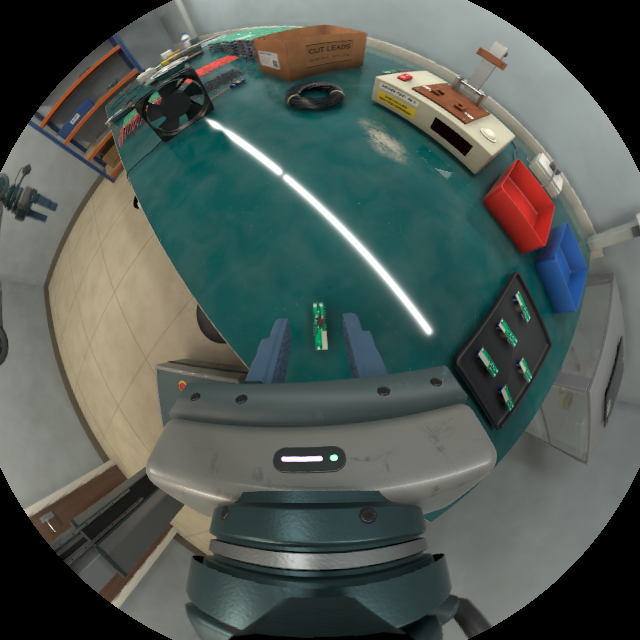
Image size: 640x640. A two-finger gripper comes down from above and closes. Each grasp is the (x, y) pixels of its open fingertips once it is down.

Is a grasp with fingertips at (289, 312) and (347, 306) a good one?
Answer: Yes

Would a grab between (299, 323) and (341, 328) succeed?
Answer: Yes

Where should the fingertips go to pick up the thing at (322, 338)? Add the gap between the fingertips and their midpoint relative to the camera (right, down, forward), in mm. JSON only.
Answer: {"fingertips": [[303, 326], [337, 325]], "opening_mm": 34, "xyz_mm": [0, 6, 210]}

